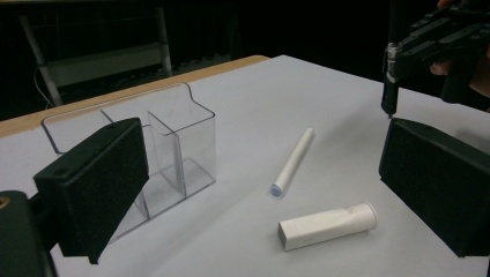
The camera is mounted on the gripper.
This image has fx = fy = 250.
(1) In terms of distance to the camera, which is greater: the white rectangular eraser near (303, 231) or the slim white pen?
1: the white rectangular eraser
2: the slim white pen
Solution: 2
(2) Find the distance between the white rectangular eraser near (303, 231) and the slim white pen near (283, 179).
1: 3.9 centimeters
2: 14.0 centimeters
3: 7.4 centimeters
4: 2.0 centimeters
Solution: 3
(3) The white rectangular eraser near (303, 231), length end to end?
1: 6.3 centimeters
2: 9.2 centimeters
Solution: 2
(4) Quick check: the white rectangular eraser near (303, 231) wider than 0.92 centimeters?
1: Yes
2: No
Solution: 1
